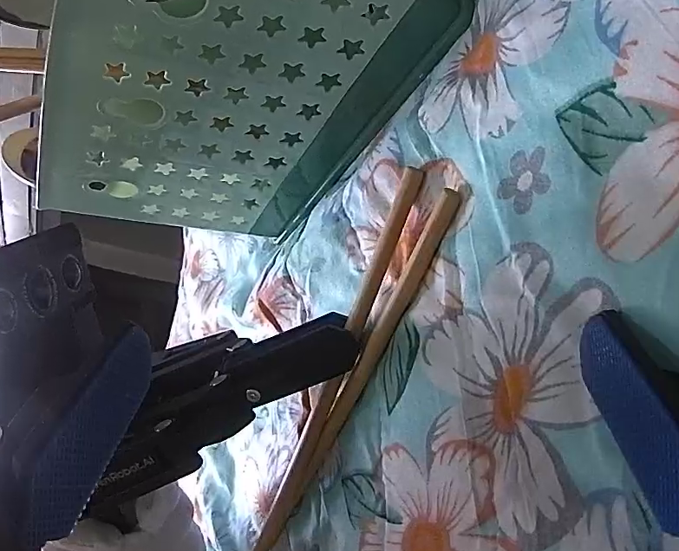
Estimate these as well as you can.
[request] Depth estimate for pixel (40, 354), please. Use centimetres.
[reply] Approximately 19.4 cm
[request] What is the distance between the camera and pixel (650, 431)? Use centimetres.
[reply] Approximately 7.9 cm
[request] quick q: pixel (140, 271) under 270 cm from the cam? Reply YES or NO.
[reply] YES
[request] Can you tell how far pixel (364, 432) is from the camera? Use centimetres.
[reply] Approximately 18.8 cm
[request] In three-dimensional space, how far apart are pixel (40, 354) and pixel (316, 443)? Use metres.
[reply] Approximately 0.118 m
